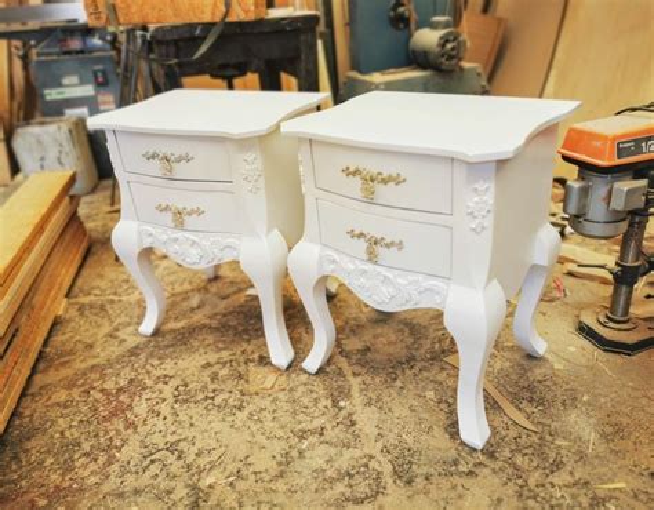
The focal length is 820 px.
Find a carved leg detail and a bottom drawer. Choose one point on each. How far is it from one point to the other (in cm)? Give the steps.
Carved leg detail: pixel (473, 352), depth ≈ 161.8 cm
Bottom drawer: pixel (387, 240), depth ≈ 164.7 cm
Offset across the image ≈ 27.8 cm
Depth offset = 164.7 − 161.8 = 2.9 cm
Straight-line distance = √(offset across the image² + depth offset²) = √(27.8² + 2.9²) = 28.0 cm
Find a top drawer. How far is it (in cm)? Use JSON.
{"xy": [385, 177], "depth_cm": 159.0}
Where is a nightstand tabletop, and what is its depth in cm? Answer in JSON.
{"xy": [433, 124], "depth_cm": 161.9}
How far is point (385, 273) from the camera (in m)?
1.681
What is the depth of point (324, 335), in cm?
191.7
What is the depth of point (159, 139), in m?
1.842
